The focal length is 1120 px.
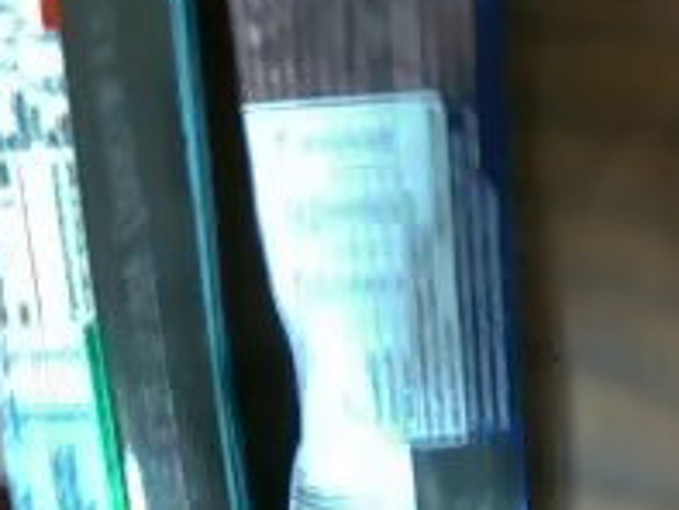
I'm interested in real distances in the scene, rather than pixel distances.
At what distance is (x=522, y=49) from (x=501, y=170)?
25 mm

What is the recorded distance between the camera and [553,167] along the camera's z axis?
14.7 cm

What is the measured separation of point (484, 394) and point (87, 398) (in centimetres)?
4.8

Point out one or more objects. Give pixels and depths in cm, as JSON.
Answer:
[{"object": "slimmer green-and-white bar", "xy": [29, 205], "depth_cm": 14.4}, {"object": "blue bar", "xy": [377, 239], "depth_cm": 12.9}]

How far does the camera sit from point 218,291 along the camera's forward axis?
0.138m

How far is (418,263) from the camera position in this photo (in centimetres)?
12.9

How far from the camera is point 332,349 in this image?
13.3 cm

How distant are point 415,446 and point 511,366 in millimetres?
15

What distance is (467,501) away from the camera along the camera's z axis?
0.135m

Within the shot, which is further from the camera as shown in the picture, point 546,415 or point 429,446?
point 546,415

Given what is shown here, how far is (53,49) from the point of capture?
0.460ft

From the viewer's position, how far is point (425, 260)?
0.423 ft

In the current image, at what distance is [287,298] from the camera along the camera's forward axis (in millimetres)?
132

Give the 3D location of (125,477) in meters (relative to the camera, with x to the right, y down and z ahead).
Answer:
(-0.025, 0.027, 0.142)

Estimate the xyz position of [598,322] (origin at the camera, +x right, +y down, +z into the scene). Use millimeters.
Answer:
(36, 9, 150)

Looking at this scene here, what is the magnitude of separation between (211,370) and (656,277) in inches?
2.33
